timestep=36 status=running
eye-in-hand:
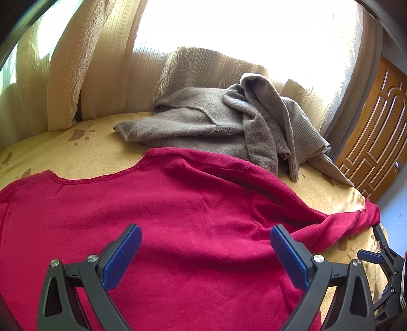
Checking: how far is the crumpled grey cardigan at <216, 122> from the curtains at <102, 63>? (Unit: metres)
0.240 meters
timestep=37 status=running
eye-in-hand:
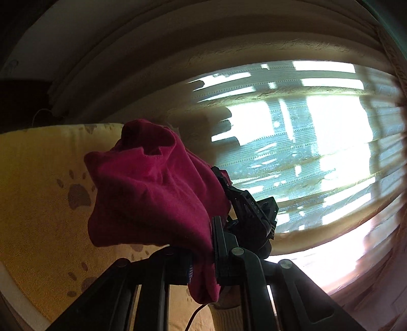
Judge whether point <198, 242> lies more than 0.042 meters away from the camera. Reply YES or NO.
YES
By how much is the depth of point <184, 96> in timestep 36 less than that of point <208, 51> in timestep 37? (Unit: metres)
0.123 meters
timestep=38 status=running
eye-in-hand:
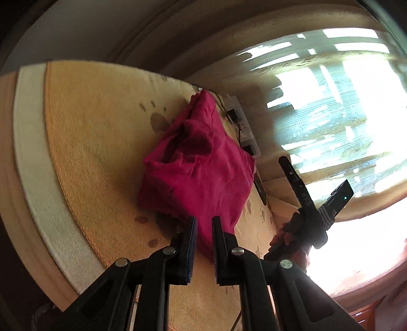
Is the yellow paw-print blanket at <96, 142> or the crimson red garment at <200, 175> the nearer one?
the yellow paw-print blanket
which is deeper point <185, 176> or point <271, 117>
point <271, 117>
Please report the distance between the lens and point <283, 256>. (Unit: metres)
0.222 meters
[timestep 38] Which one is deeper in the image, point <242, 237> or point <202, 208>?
point <242, 237>
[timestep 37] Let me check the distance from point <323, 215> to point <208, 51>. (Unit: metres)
0.867 meters
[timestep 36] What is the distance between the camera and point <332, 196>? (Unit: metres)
0.243 meters
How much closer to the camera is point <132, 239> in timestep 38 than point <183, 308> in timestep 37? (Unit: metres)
0.201 meters
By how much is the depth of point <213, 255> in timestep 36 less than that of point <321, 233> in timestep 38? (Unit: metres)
0.058 meters
